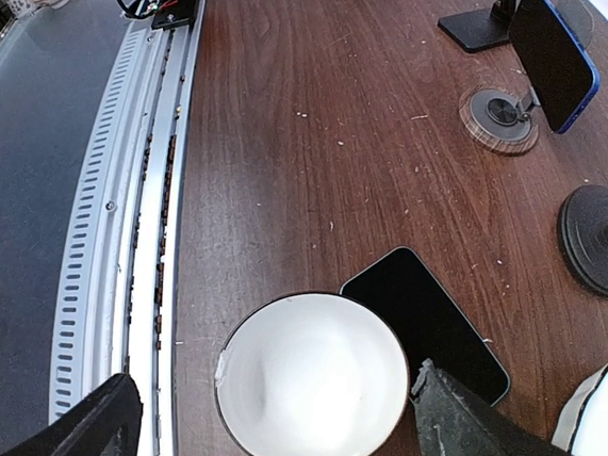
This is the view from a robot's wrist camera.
If you pull the phone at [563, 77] toward the centre of the photo, on which side of it are you, left or right?
left
If someone wants the gripper to touch the phone, which way, right or left, should they move it in the camera's view?
right
